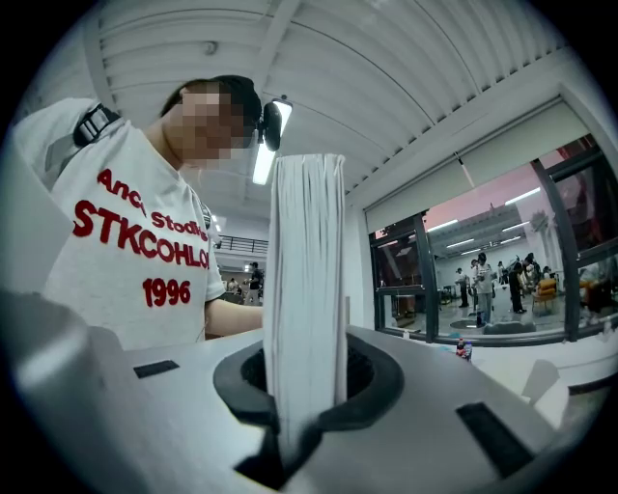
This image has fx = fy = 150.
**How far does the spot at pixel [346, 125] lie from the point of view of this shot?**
About 1.46 m.

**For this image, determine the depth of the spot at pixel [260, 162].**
About 1.57 m.

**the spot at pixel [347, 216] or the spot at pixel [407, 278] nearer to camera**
The spot at pixel [407, 278].

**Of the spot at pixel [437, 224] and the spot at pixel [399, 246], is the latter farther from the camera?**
Yes.

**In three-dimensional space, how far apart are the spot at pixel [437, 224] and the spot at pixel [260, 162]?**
About 2.53 m.

